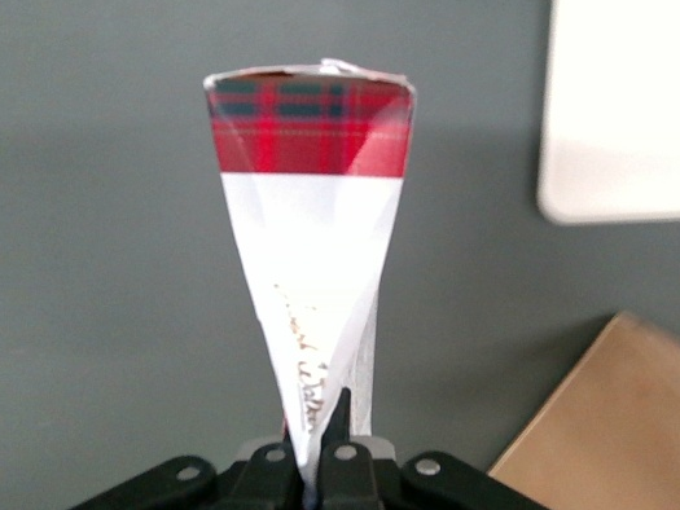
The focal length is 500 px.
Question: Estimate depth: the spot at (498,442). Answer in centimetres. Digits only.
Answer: 62.9

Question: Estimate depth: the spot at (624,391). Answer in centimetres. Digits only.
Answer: 48.5

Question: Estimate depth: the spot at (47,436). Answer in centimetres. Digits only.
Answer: 67.1

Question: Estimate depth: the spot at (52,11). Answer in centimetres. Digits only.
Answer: 46.2

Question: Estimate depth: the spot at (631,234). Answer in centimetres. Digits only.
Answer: 51.2

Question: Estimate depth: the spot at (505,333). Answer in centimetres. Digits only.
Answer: 56.7

